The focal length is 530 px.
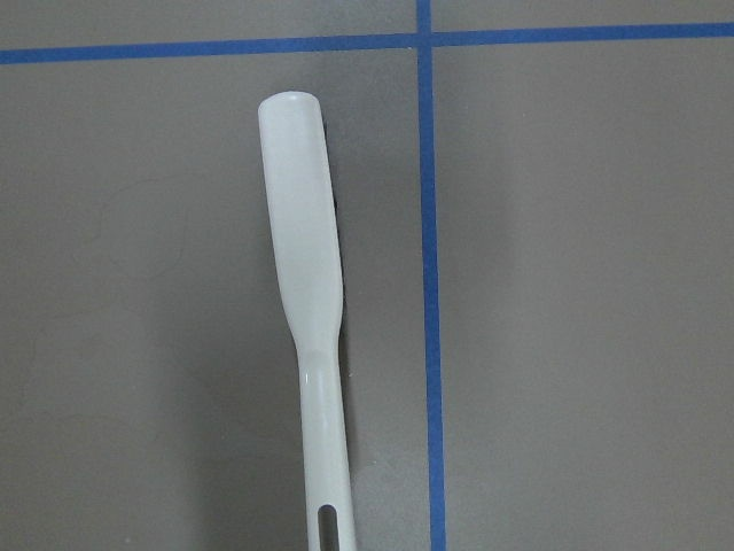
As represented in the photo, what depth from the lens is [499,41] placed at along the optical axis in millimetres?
369

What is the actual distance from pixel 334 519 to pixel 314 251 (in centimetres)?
14.4

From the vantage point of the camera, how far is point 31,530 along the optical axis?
36.2cm

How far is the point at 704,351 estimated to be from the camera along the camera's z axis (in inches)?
14.01

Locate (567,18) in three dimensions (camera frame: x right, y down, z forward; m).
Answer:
(0.138, -0.177, 0.369)

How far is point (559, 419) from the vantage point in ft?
1.17

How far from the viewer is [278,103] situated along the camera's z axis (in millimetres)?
314

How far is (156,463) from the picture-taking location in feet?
1.19

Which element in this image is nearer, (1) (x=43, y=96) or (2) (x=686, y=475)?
(2) (x=686, y=475)

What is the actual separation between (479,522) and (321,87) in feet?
1.03

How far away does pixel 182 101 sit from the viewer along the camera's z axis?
0.37 meters

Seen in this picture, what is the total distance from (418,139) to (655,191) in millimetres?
166

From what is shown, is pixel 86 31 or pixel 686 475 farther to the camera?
pixel 86 31

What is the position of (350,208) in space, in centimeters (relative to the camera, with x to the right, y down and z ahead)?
(-1.2, -4.5, 36.6)

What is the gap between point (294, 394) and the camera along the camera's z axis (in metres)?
0.36

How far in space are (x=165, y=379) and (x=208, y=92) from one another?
0.20m

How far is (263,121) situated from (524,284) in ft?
0.66

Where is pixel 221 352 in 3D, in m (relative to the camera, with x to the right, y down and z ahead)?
(-0.100, 0.054, 0.364)

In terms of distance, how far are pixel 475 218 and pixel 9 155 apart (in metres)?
0.33

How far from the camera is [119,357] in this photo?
366mm
